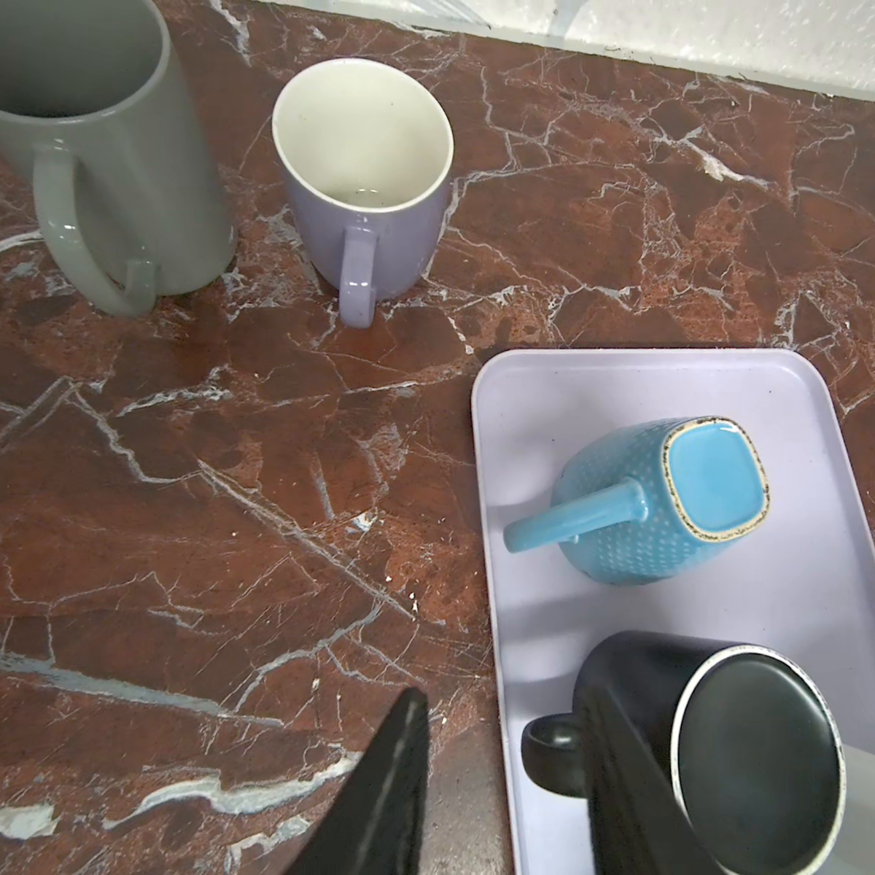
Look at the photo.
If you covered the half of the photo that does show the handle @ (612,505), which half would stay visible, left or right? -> Left
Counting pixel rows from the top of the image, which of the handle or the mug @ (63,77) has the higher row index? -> The handle
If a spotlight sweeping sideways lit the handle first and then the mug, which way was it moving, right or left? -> Left
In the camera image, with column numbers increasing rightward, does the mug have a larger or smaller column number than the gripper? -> Smaller
